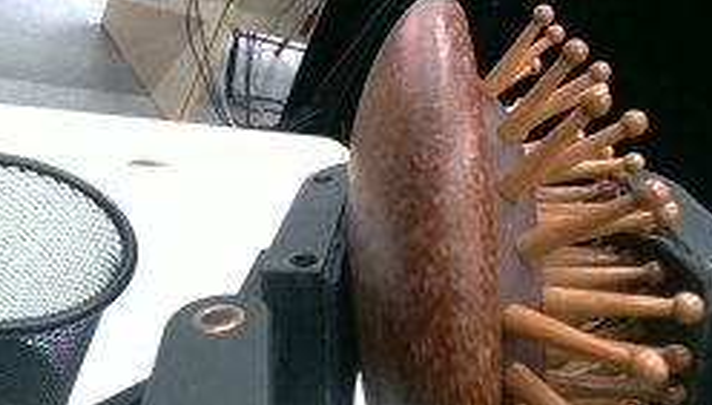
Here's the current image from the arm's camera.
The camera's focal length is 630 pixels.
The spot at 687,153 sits 1132 millimeters from the camera.
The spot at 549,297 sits 89 millimeters from the camera.
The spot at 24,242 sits 260 millimeters from the camera.
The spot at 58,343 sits 219 millimeters from the camera.
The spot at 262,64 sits 1949 millimeters from the camera.
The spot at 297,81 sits 1564 millimeters from the camera.
